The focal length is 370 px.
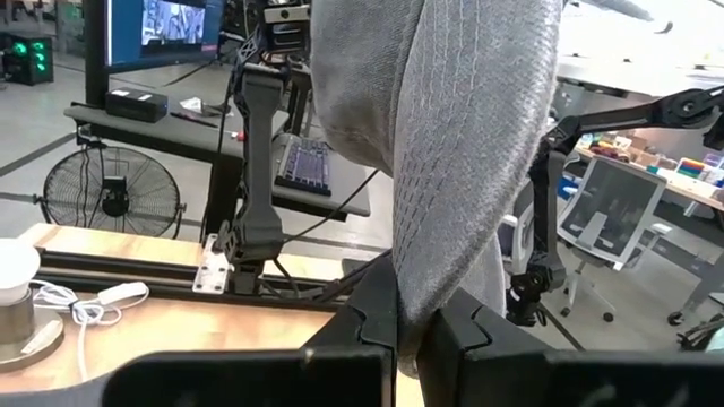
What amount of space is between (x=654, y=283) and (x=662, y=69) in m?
2.848

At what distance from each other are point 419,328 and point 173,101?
1.269m

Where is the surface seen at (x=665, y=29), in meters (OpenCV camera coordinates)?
(3.563, -2.102, 4.300)

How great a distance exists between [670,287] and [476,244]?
4.130 m

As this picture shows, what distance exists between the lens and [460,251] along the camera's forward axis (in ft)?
0.246

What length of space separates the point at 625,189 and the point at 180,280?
2.799m

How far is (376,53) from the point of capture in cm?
10.9

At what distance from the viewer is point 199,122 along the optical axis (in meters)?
1.055

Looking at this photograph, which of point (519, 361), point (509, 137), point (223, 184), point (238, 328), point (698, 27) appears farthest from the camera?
point (698, 27)

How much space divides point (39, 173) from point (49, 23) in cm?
308.3

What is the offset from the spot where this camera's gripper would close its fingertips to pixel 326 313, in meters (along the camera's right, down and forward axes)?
(-0.082, 0.180, 0.577)

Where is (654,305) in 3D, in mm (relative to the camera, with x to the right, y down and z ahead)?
(2459, 837, 3080)

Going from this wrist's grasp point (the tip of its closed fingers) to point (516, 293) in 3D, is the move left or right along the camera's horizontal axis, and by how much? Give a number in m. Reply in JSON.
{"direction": "right", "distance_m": 0.335}

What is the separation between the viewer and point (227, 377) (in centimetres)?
3.6

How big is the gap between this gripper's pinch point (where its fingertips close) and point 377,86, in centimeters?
5.6

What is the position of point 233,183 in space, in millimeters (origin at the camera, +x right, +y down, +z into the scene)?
(-336, -60, 937)

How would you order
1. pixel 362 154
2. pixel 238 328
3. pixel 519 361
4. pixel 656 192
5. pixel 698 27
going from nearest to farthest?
pixel 519 361 < pixel 362 154 < pixel 238 328 < pixel 656 192 < pixel 698 27

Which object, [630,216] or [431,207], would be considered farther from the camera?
[630,216]

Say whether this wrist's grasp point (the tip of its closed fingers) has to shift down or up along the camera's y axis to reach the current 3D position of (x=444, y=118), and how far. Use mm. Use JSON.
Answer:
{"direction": "up", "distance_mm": 39}

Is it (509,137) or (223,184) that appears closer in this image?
(509,137)

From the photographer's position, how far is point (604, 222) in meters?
2.505

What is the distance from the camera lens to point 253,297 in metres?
0.646

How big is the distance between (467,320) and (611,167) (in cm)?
307.7

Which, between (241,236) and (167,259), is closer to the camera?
(241,236)

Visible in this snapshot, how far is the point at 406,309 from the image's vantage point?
3.20 inches

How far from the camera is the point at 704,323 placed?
259.6cm

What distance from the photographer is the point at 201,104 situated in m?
1.177
